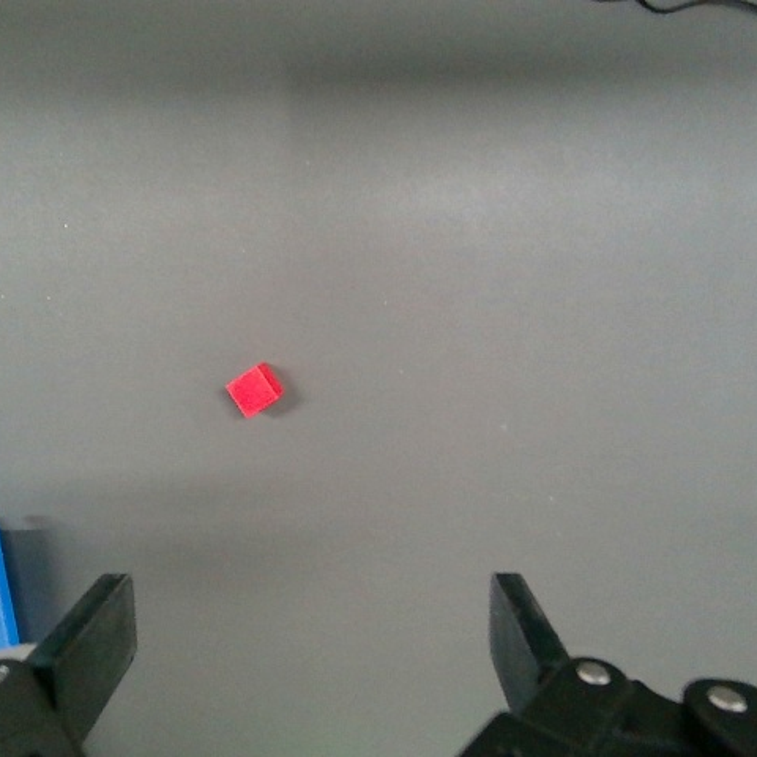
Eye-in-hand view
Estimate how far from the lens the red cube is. 57.4 cm
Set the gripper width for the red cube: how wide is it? 4.5 cm
